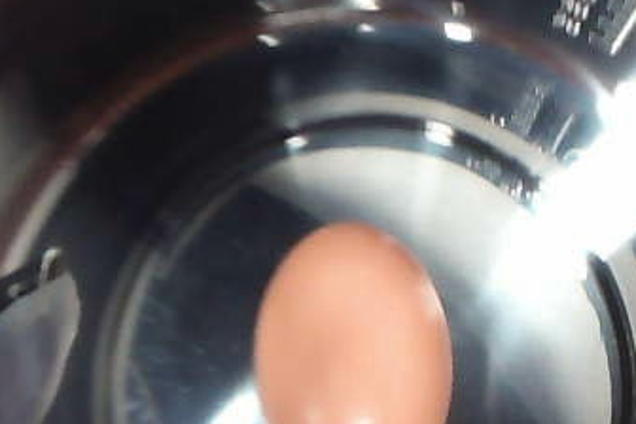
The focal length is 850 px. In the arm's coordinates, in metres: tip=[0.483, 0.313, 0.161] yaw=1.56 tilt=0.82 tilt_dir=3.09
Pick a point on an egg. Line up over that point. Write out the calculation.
Egg: pixel (354, 362)
Where the gripper would land: (361, 328)
Offset right in the picture ~ -0.001 m
Offset up in the picture ~ -0.006 m
Picture right, in the arm's axes = (cos(yaw), sin(yaw)) = (cos(1.56), sin(1.56)) = (0.011, 1.000)
Picture up, in the arm's axes = (-sin(yaw), cos(yaw)) = (-1.000, 0.011)
Move = offset right * picture right + offset up * picture up = -0.001 * (0.011, 1.000) + (-0.006) * (-1.000, 0.011) = (0.006, -0.001) m
Target = tip + move = (0.483, 0.313) + (0.006, -0.001) = (0.489, 0.312) m
Distance to move = sqrt(0.006**2 + (-0.001)**2) = 0.006 m
Lined up to begin with (within 0.02 m)? 0.006 < 0.02, so yes
